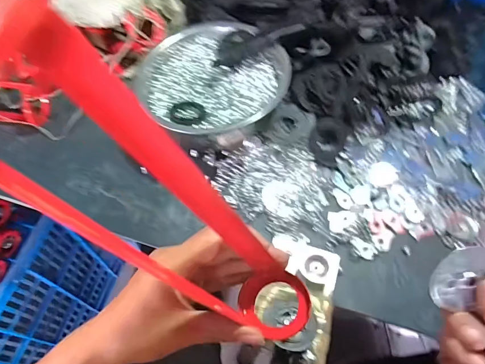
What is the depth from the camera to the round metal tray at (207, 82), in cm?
43.6
